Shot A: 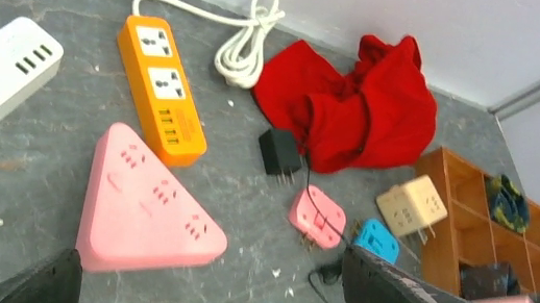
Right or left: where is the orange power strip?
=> Left
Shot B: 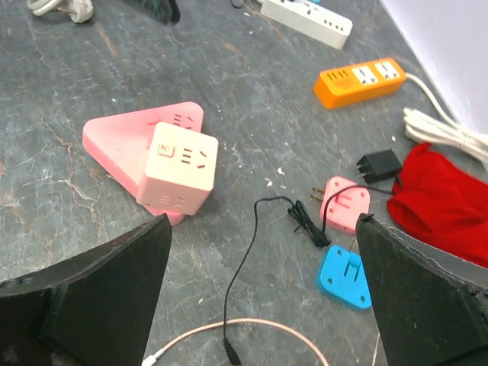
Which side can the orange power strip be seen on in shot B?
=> Right
